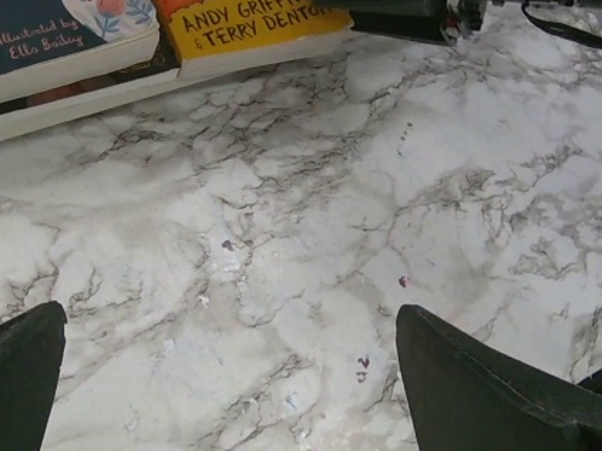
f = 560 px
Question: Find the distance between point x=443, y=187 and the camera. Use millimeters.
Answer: 525

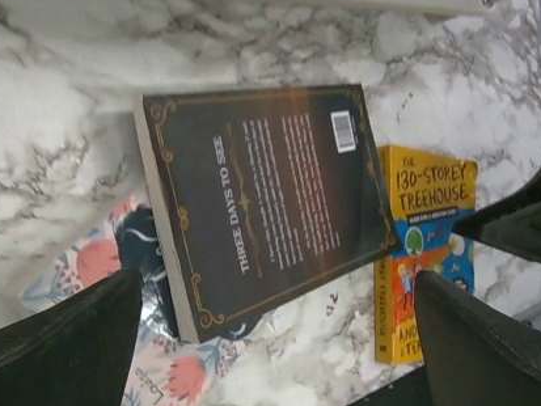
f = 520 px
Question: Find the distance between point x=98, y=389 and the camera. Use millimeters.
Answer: 118

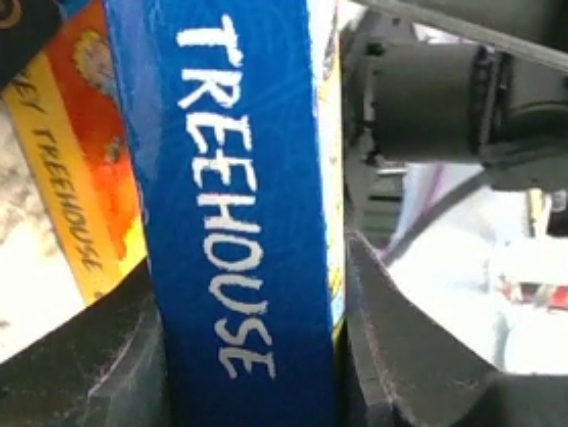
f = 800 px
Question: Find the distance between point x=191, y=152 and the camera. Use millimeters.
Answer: 88

